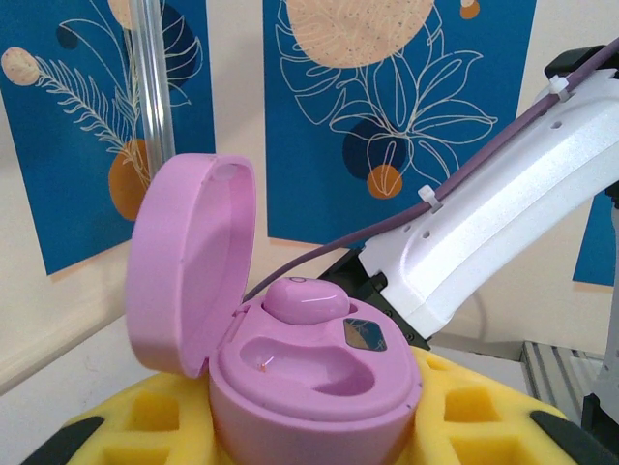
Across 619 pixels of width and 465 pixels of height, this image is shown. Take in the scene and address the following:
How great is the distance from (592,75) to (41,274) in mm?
711

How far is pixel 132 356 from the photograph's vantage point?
0.611 m

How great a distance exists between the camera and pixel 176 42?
0.716 meters

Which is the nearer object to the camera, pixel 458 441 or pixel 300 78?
pixel 458 441

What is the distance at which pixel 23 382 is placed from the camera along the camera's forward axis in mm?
557

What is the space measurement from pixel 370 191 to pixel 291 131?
181mm

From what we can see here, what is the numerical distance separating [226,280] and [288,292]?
19 millimetres

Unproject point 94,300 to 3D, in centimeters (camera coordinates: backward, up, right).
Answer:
(-69.2, -12.6, -39.6)

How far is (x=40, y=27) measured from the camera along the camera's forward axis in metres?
0.546

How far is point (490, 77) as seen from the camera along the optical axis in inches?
22.07

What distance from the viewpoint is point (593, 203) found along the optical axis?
1.848ft

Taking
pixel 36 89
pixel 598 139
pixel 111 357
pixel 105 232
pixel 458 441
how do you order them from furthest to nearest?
pixel 105 232, pixel 111 357, pixel 36 89, pixel 598 139, pixel 458 441

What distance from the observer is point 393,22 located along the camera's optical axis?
0.584 m

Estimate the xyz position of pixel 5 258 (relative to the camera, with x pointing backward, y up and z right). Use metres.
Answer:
(-0.538, -0.038, -0.436)

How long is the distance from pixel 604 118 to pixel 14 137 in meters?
0.666

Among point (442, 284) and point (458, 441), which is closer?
point (458, 441)

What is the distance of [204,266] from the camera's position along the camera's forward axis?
0.085 meters

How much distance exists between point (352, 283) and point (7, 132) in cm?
55.0

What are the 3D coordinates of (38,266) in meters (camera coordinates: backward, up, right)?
(-0.585, -0.054, -0.423)

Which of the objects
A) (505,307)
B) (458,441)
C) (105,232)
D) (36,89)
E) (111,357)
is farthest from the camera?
(105,232)

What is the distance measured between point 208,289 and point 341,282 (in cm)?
17.6

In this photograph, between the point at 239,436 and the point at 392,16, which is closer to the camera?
the point at 239,436

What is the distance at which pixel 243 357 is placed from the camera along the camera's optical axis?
0.069 metres
